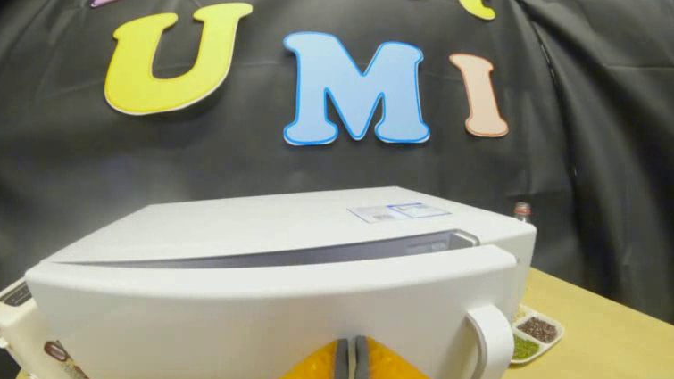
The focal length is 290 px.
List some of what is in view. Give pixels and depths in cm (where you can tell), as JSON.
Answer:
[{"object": "white microwave", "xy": [276, 277], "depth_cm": 13.5}, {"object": "small white appliance", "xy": [34, 339]}]

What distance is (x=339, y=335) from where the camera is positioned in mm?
132

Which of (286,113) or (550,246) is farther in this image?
(550,246)

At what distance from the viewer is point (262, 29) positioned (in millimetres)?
560

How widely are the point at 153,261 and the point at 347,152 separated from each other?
0.518 m

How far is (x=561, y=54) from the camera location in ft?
2.581

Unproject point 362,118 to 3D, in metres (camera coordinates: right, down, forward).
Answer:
(0.058, -0.188, 0.640)

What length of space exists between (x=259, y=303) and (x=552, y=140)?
1096 mm

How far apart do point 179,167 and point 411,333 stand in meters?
0.547

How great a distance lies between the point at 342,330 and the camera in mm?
132

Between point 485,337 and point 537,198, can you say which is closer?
point 485,337

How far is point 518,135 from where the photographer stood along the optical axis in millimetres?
766

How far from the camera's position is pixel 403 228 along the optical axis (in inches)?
8.73

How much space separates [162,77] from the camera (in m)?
0.492

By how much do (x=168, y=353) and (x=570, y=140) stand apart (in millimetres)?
1237

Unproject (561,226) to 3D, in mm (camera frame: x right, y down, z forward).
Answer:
(816, 132, 793)

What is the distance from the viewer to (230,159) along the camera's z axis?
1.829 feet

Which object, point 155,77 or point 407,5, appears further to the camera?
point 407,5
